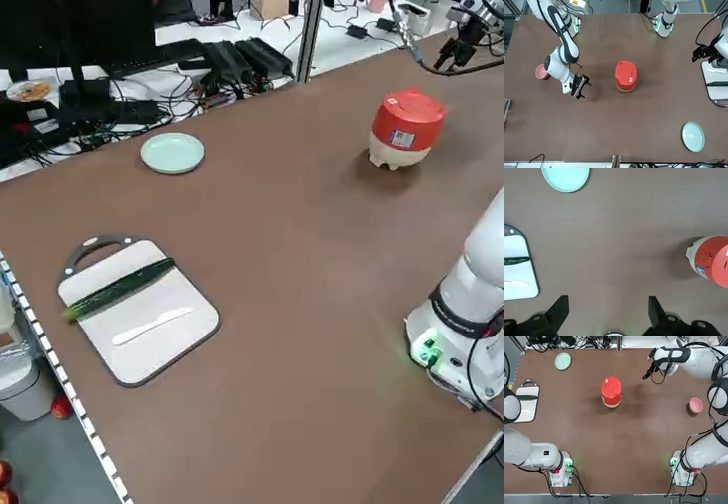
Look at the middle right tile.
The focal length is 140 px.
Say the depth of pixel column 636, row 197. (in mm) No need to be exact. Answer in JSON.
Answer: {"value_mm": 564}
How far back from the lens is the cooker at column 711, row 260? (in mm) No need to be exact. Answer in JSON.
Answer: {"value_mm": 450}
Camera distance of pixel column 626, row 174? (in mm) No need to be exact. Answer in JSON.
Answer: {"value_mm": 543}
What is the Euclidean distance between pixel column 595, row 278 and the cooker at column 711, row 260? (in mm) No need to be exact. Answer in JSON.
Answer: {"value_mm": 469}
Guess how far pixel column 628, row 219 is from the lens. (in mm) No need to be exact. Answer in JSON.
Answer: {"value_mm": 584}
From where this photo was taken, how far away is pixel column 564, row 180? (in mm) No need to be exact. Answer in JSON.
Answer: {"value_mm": 543}
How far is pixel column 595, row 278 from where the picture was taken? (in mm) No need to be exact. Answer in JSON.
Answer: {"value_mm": 646}
